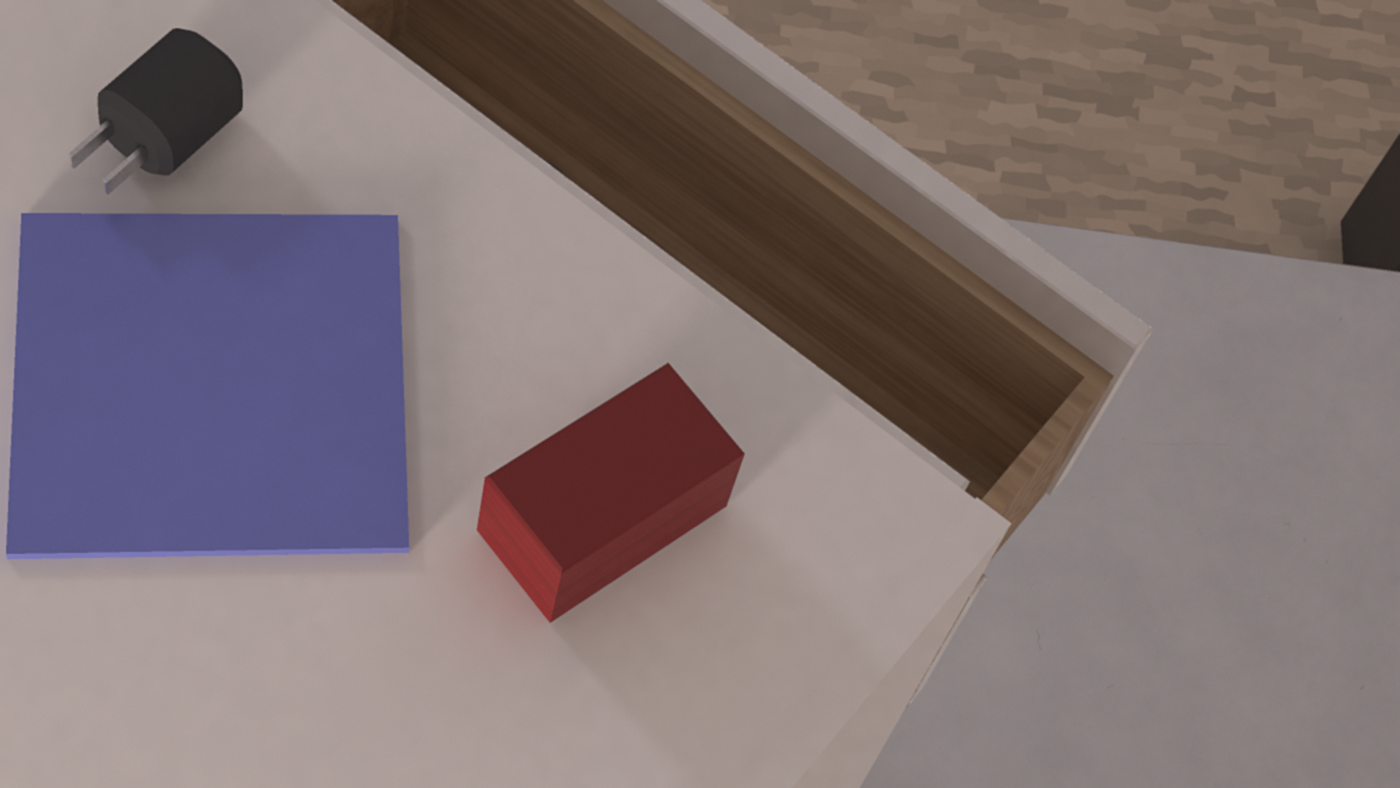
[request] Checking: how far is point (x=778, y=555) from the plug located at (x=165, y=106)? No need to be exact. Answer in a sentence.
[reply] The distance from point (x=778, y=555) to the plug located at (x=165, y=106) is 21 centimeters.
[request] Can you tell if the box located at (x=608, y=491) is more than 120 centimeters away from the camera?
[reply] no
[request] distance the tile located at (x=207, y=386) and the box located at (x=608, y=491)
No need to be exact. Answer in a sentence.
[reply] The direct distance between the tile located at (x=207, y=386) and the box located at (x=608, y=491) works out to 12 centimeters.
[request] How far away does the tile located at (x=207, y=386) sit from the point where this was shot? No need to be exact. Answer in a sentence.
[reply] The tile located at (x=207, y=386) appears at a camera distance of 71 centimeters.
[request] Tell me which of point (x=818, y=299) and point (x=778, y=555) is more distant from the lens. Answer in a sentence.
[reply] Of point (x=818, y=299) and point (x=778, y=555), the camera is farther from point (x=818, y=299).
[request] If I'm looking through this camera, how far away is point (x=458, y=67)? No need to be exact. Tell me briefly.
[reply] Looking through the camera, point (x=458, y=67) is about 110 centimeters away.
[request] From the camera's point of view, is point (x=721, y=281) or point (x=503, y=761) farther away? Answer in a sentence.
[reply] Looking at point (x=503, y=761) and point (x=721, y=281), the one further back is point (x=721, y=281).
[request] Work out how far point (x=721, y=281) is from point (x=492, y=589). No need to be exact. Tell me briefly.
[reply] The straight-line distance between point (x=721, y=281) and point (x=492, y=589) is 39 centimeters.
